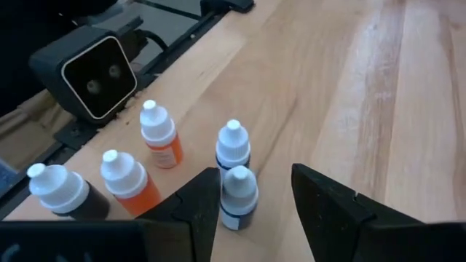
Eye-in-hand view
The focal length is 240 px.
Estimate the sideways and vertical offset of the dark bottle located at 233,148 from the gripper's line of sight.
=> 0.4 in left; 0.3 in up
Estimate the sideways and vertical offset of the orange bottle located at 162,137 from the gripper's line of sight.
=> 1.9 in left; 0.4 in up
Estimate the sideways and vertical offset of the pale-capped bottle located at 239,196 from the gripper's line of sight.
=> 0.3 in left; 0.2 in down
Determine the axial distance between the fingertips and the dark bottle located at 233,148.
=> 0.3 in
